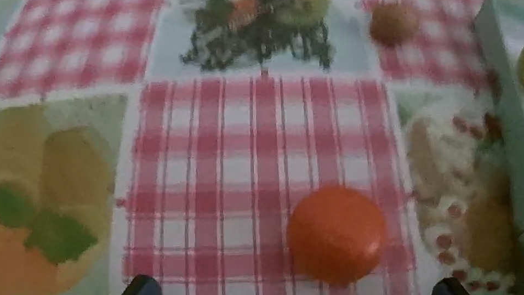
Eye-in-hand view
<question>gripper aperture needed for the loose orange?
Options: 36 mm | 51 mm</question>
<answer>36 mm</answer>
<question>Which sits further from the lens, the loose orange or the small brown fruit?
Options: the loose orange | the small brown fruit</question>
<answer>the small brown fruit</answer>
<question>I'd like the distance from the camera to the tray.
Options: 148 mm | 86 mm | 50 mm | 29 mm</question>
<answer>148 mm</answer>
